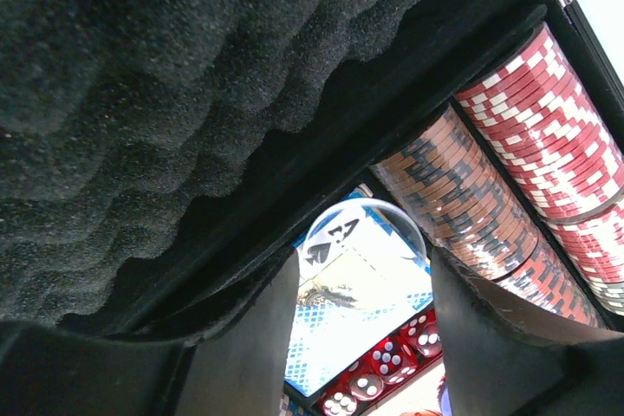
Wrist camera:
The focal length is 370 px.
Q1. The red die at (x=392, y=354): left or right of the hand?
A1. Right

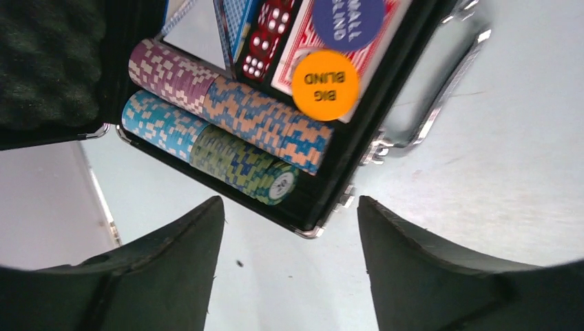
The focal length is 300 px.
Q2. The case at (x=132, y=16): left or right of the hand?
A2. Left

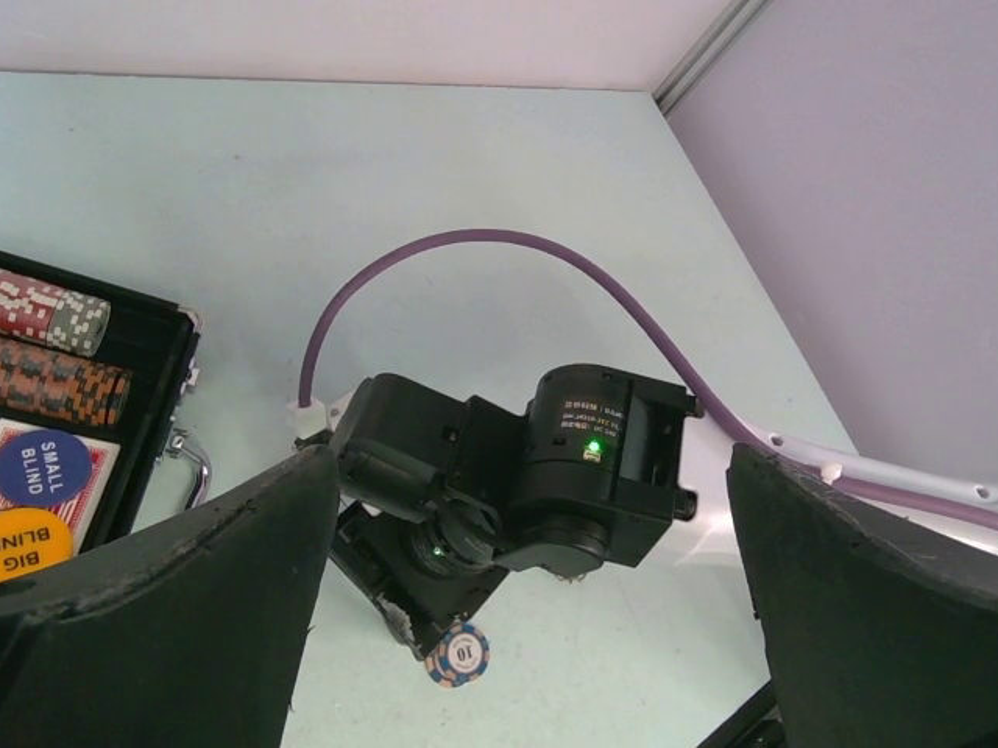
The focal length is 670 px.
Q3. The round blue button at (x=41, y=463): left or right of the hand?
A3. Left

